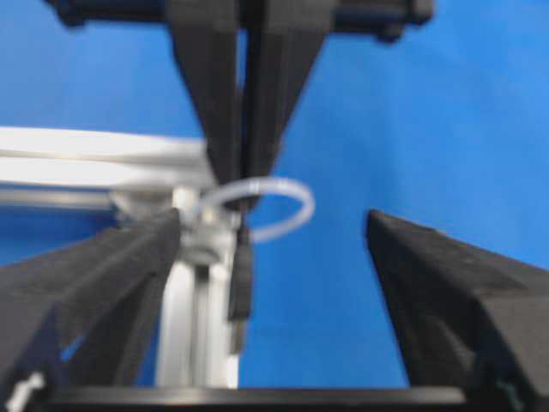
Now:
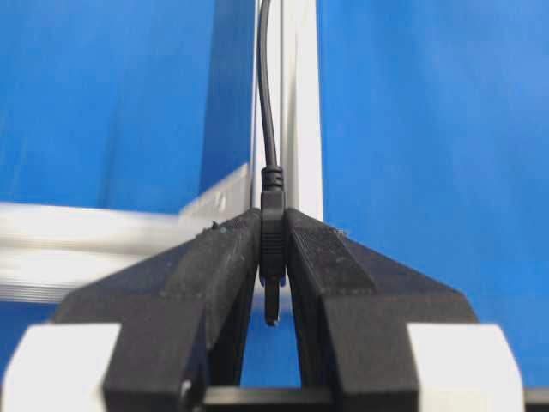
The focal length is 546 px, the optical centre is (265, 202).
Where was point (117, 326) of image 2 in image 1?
out of view
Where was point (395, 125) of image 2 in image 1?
out of view
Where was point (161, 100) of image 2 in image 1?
out of view
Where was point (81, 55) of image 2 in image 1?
out of view
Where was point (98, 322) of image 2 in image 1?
out of view
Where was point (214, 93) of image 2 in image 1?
out of view
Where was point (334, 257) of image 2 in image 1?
on the gripper
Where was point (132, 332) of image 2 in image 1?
on the gripper
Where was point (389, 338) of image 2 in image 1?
on the gripper
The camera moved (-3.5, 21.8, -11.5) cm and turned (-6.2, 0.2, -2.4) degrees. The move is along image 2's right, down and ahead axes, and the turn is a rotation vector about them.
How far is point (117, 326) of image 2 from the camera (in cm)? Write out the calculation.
Match in image 1: out of view, so can't triangulate
Depth by eye ≈ 6.9 cm
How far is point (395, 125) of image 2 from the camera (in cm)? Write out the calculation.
Match in image 1: out of view, so can't triangulate
Depth by eye ≈ 29.3 cm
